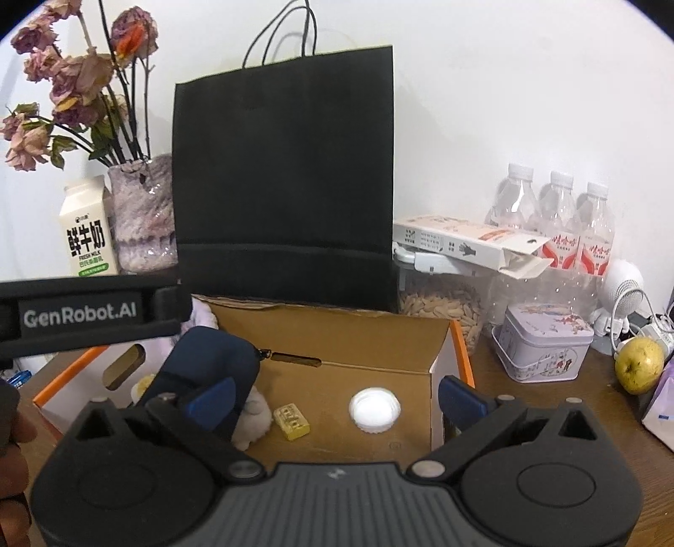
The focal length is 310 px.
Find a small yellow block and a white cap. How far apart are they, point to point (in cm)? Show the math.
Small yellow block: pixel (291, 422), depth ≈ 25.1 cm
White cap: pixel (373, 409), depth ≈ 25.4 cm
Gap across the image ≈ 7.0 cm
Depth gap = 25.4 - 25.1 = 0.3 cm
Straight-line distance = sqrt(gap across the image^2 + depth gap^2) = sqrt(7.0^2 + 0.3^2) = 7.0 cm
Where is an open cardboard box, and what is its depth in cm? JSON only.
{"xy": [370, 370], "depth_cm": 33.1}
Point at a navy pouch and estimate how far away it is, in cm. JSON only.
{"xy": [202, 366], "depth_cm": 21.4}
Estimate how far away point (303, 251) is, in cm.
31.5
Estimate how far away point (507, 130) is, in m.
0.31
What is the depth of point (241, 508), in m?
0.04
